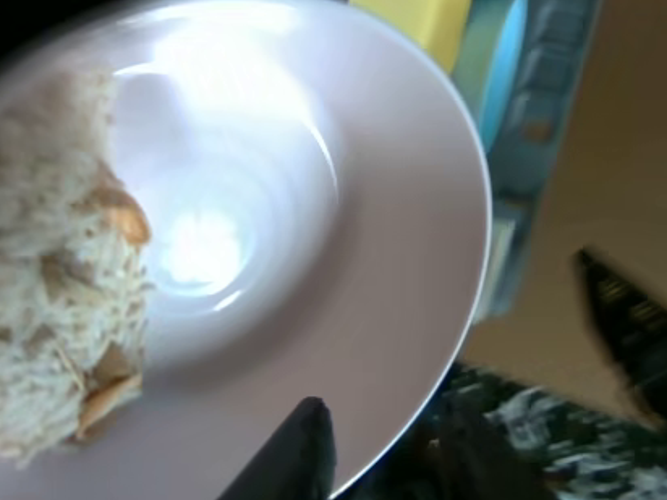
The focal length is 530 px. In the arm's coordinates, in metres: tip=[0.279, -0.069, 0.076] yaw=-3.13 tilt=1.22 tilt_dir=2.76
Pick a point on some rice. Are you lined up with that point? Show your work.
Rice: pixel (42, 259)
Where the gripper would land if it went straight down: (94, 310)
Gap right in the image ≈ -0.002 m
Gap up in the image ≈ 0.019 m
Image right, in the arm's axes = (cos(yaw), sin(yaw)) = (cos(-3.13), sin(-3.13)) = (-1.000, -0.012)
Image up, in the arm's axes = (-sin(yaw), cos(yaw)) = (0.012, -1.000)
Move = gap right × image right + gap up × image up = -0.002 × (-1.000, -0.012) + 0.019 × (0.012, -1.000) = (0.002, -0.019) m
New position = tip + move = (0.279, -0.069) + (0.002, -0.019) = (0.281, -0.088) m
Distance to move = √(0.002² + (-0.019)²) = 0.019 m
Lined up (within 0.02 m)? 0.019 < 0.02, so yes
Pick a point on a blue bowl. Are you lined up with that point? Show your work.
Blue bowl: pixel (492, 39)
Where the gripper would land if it went straight down: (94, 310)
Gap right in the image ≈ 0.283 m
Gap up in the image ≈ -0.064 m (measured in the arm's xy plane; from this camera angle, the point appears above the landing spot)
Image right, in the arm's axes = (cos(yaw), sin(yaw)) = (cos(-3.13), sin(-3.13)) = (-1.000, -0.012)
Image up, in the arm's axes = (-sin(yaw), cos(yaw)) = (0.012, -1.000)
Move = gap right × image right + gap up × image up = 0.283 × (-1.000, -0.012) + (-0.064) × (0.012, -1.000) = (-0.284, 0.061) m
New position = tip + move = (0.279, -0.069) + (-0.284, 0.061) = (-0.005, -0.008) m
Distance to move = √((-0.284)² + 0.061²) = 0.290 m
Lined up (within 0.02 m)? 0.290 ≥ 0.02, so no
